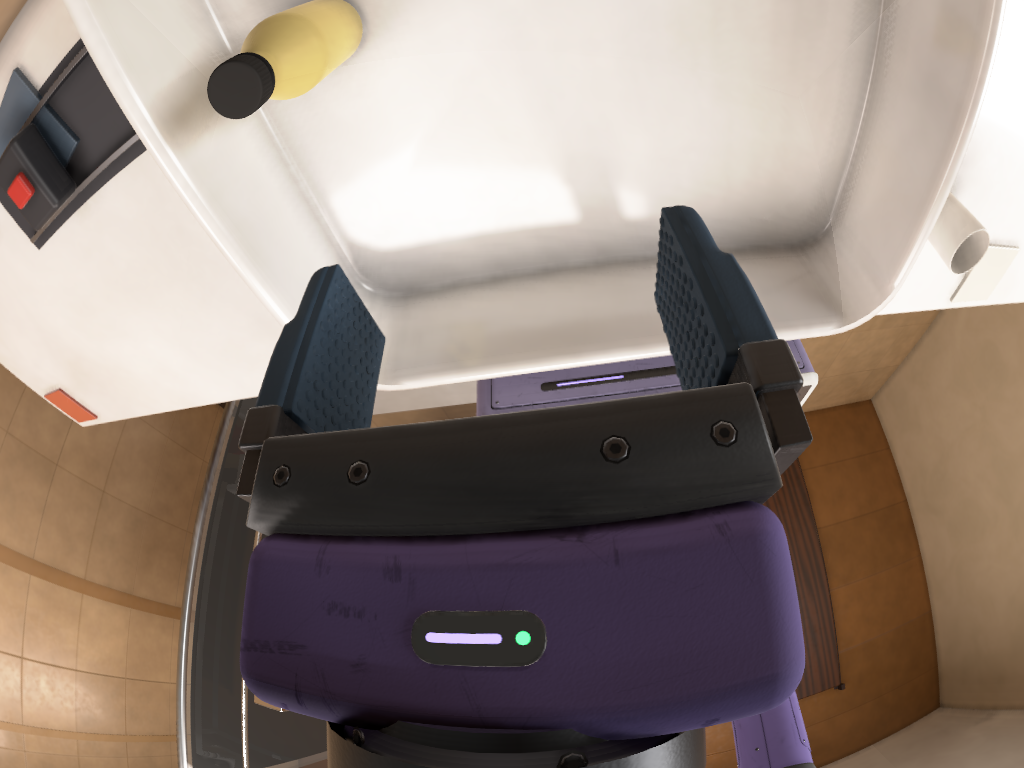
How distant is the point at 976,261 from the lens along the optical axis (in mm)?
259

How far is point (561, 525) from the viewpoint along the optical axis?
6.0 cm

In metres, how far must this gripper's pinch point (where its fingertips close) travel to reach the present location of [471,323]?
0.248

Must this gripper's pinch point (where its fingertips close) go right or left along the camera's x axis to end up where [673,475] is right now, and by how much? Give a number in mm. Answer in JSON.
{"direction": "right", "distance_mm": 26}

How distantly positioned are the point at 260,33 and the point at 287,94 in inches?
1.52

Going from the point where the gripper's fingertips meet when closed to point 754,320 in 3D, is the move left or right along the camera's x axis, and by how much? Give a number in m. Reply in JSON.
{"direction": "right", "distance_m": 0.053}

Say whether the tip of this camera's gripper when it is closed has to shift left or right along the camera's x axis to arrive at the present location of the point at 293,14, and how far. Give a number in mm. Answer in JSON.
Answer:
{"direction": "left", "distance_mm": 106}

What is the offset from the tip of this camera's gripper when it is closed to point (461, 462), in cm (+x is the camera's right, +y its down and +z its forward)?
(-0.6, 4.5, -6.0)

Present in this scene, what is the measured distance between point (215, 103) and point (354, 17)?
4.77 inches

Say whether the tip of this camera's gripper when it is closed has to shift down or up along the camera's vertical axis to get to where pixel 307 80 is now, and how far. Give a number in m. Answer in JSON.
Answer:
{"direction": "up", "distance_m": 0.122}

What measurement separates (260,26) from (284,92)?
0.136 feet

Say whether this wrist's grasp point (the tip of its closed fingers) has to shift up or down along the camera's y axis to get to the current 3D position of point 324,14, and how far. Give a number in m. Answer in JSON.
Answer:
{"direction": "up", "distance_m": 0.166}

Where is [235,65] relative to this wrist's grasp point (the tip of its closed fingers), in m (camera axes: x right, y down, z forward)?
(-0.111, -0.098, -0.014)

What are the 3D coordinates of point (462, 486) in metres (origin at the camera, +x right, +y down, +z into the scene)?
(-0.008, 0.016, 0.065)

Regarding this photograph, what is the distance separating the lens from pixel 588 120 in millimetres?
265

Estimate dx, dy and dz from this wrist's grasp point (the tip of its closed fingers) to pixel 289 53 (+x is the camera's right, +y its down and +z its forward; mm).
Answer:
(-102, -122, 10)

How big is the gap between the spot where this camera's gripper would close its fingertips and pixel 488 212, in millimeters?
237

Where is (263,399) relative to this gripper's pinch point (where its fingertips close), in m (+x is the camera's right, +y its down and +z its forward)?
(-0.059, 0.037, -0.035)

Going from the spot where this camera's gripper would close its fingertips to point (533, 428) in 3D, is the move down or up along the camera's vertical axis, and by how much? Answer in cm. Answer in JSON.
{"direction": "down", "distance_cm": 4.0}

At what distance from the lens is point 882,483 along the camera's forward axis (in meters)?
2.271
